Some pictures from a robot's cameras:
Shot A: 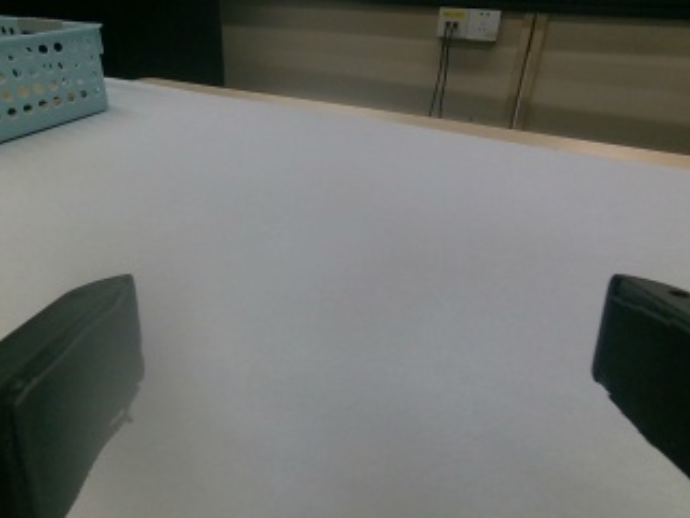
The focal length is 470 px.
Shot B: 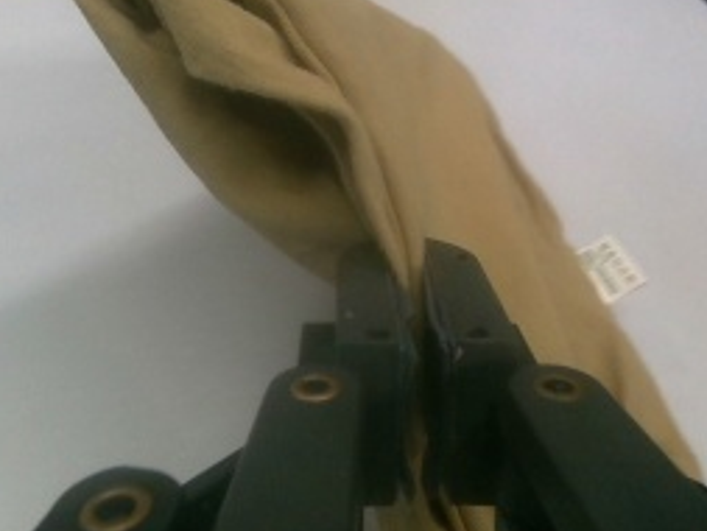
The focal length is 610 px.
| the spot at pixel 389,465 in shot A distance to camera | 16 cm |
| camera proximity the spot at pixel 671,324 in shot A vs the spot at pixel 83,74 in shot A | The spot at pixel 671,324 in shot A |
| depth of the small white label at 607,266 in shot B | 26 cm |
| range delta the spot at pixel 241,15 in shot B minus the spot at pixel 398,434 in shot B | 3 cm |
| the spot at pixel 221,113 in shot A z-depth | 48 cm |
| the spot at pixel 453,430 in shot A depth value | 17 cm |
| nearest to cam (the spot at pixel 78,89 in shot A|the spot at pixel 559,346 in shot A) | The spot at pixel 559,346 in shot A |
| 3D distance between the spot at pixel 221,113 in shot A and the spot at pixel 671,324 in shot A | 47 cm |
